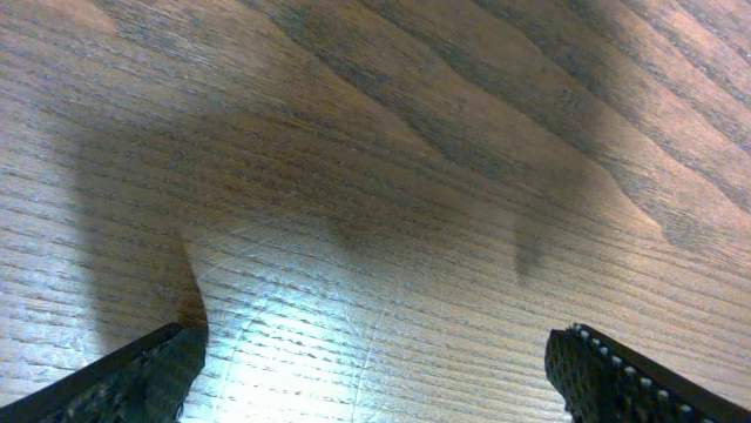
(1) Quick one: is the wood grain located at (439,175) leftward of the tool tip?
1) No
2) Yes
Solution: 1
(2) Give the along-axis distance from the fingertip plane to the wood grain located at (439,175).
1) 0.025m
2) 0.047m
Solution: 1
